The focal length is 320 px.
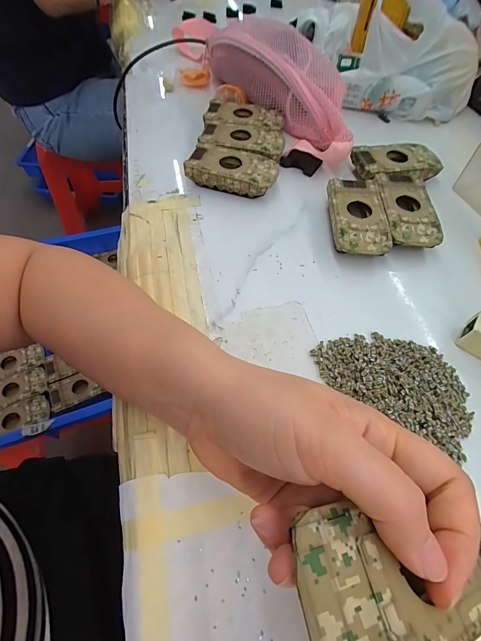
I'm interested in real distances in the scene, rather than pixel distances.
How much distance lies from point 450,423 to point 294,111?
38.5 centimetres

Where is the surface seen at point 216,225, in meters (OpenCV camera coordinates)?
(-0.025, -0.099, 0.332)

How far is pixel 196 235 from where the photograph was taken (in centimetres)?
31.9

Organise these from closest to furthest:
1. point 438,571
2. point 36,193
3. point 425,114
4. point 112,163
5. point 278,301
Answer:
point 438,571 < point 278,301 < point 425,114 < point 112,163 < point 36,193

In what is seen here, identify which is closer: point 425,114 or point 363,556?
point 363,556

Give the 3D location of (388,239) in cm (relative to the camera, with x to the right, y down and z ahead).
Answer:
(13.7, -7.5, 29.2)

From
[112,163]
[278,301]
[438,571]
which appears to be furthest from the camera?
[112,163]

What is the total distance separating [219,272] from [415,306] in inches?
7.04

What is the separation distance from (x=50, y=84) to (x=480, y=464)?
1.093 metres

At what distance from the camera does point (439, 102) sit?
1.400 feet

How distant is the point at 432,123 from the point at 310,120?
0.195 m

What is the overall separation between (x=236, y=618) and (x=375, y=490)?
130 mm

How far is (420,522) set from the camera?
0.343ft

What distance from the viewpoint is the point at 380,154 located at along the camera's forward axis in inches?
14.11

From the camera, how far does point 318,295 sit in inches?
11.18

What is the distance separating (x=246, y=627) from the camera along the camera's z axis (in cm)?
16.8

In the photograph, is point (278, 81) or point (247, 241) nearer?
point (247, 241)

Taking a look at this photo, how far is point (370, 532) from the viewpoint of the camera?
114 millimetres

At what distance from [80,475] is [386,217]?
44.7cm

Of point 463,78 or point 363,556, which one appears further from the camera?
point 463,78

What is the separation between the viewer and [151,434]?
210mm

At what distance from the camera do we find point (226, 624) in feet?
0.549

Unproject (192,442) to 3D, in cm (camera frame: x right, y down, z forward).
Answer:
(-2.3, 5.9, 15.3)
